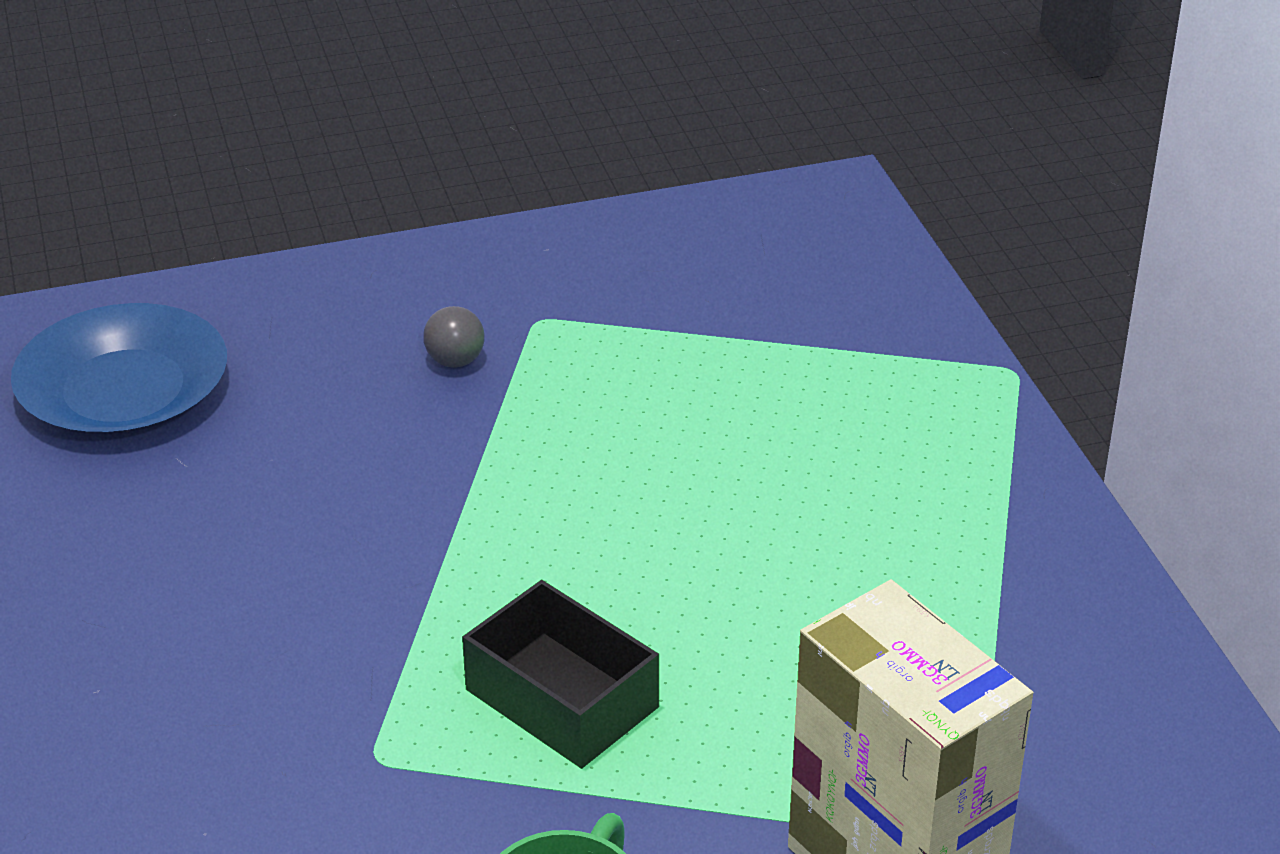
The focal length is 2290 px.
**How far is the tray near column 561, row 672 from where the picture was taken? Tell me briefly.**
Roughly 1.37 metres from the viewpoint.

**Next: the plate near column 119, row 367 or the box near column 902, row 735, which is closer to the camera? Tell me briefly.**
The box is in front.

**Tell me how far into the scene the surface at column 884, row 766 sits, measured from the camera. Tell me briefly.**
It's roughly 1.15 metres from the lens.

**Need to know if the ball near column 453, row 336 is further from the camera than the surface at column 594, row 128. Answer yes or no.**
No.

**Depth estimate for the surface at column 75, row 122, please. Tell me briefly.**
Its depth is about 3.12 metres.

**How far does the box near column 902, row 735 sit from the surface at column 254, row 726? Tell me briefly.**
Estimated: 0.42 metres.

